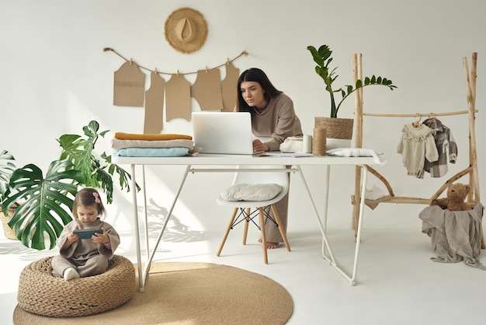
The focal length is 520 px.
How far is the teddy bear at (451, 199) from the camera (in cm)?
322.5
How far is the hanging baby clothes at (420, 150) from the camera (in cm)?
360.2
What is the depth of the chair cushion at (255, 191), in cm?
304.3
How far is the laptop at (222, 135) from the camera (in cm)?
249.4
